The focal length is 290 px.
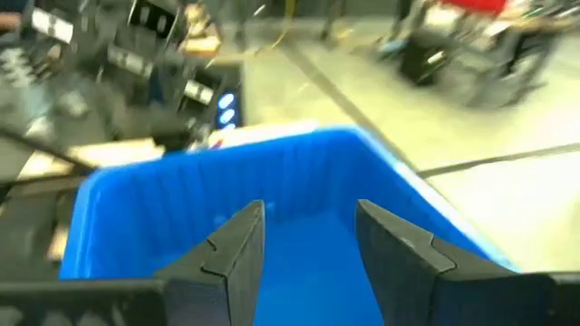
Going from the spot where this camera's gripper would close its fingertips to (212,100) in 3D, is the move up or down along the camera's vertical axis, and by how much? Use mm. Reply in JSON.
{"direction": "up", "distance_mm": 89}

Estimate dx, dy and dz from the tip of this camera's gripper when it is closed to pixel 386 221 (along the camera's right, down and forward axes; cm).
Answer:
(1.8, -0.1, -2.2)

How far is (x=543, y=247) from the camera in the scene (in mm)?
1653

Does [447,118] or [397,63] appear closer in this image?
[447,118]

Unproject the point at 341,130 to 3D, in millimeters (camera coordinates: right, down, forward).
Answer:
(95, -56, 535)

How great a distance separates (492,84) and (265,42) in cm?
291.5

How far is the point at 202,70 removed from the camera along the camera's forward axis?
330mm

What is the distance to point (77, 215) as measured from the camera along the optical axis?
34.6 centimetres

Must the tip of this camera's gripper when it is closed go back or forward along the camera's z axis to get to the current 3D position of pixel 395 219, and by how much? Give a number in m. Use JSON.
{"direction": "back", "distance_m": 0.021}

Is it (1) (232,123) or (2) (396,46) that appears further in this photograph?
(2) (396,46)

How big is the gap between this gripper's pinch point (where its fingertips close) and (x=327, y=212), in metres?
0.527

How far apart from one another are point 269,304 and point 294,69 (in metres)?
3.357

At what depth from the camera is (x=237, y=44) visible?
413.0 cm

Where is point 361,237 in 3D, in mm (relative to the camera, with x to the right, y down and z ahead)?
(25, 26, 101)

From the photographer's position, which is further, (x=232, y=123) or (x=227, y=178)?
(x=232, y=123)

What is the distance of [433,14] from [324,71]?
1.358 metres

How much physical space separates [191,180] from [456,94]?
133.17 inches

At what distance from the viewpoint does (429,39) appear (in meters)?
3.059

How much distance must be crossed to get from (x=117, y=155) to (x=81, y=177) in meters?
0.093

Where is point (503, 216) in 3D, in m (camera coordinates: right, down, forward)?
(1.342, 0.344, 1.827)

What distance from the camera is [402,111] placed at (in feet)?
9.278

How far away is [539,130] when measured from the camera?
267.6 centimetres

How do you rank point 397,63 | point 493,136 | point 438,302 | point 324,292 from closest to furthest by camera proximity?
point 438,302 → point 324,292 → point 493,136 → point 397,63

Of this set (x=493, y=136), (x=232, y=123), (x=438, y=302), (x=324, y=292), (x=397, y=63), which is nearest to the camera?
(x=438, y=302)

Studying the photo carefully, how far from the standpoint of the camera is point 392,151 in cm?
230.6

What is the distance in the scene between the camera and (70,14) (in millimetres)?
269

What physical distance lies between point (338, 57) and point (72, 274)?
13.275 feet
